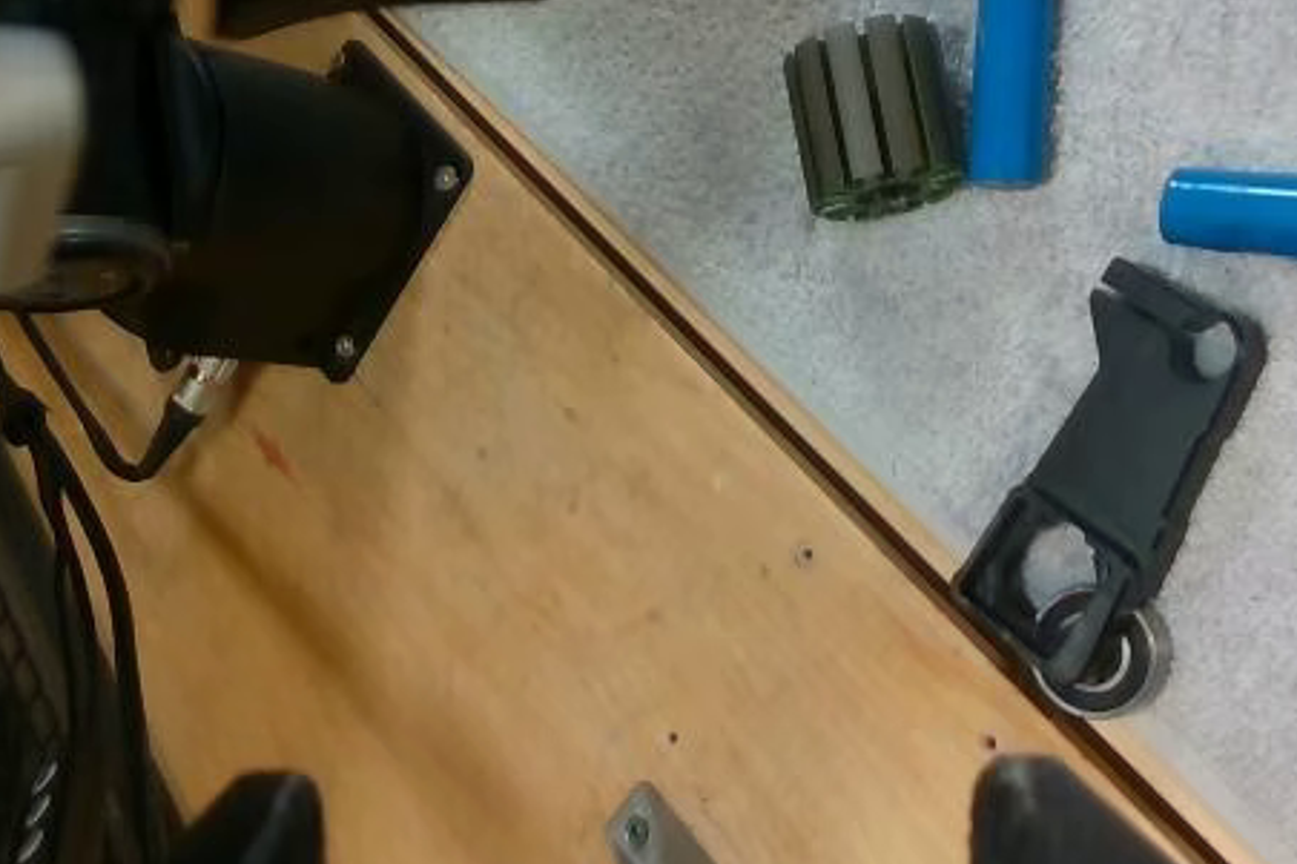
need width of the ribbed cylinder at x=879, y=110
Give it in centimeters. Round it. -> 4
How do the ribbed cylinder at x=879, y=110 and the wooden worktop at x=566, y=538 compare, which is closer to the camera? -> ribbed cylinder
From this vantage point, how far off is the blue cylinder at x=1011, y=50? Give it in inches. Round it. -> 17
